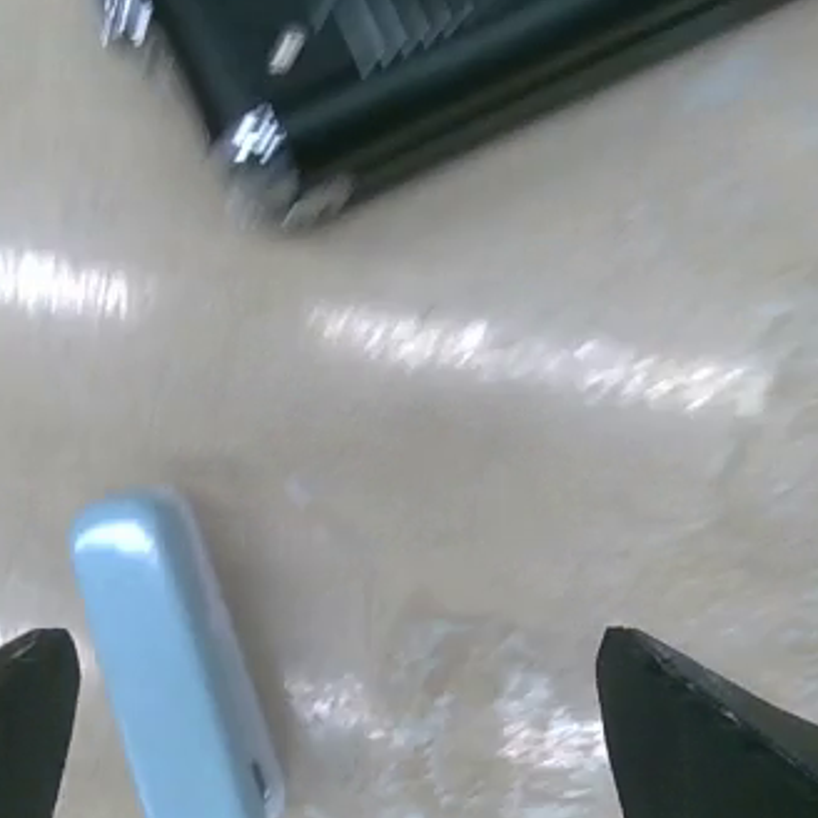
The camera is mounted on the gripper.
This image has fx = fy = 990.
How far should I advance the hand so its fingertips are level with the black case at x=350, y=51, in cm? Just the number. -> 13.4
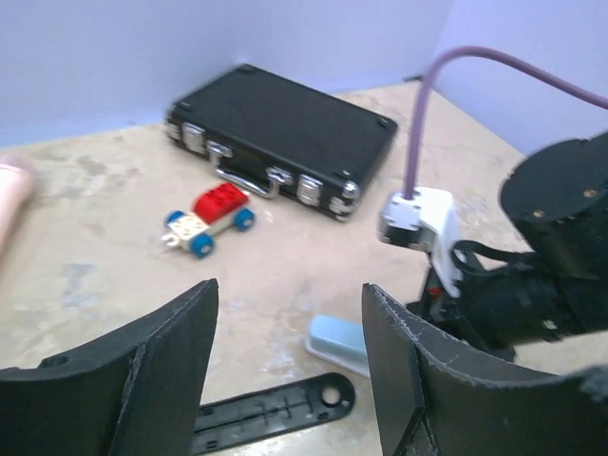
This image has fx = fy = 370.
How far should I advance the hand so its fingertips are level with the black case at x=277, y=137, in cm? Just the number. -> 35.0
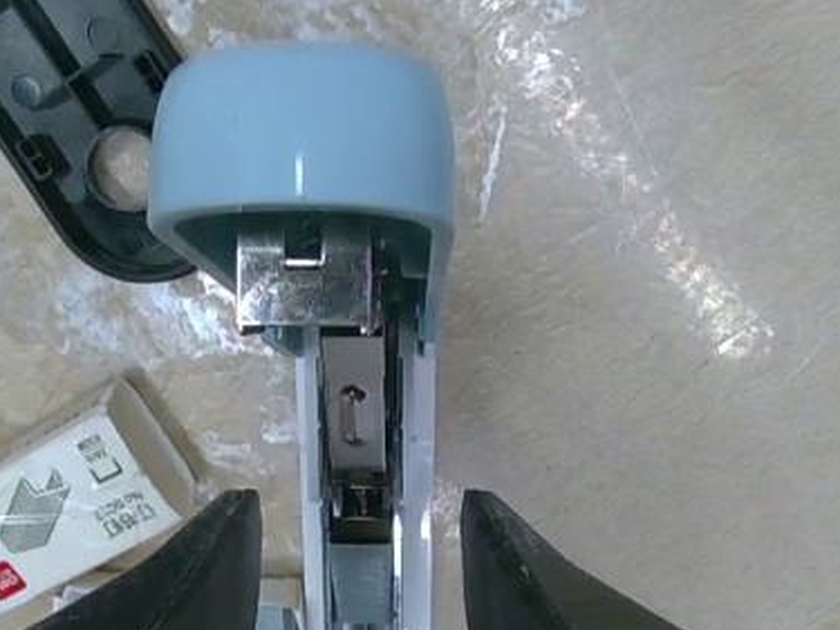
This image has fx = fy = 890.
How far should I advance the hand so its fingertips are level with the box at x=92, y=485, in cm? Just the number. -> 2.6
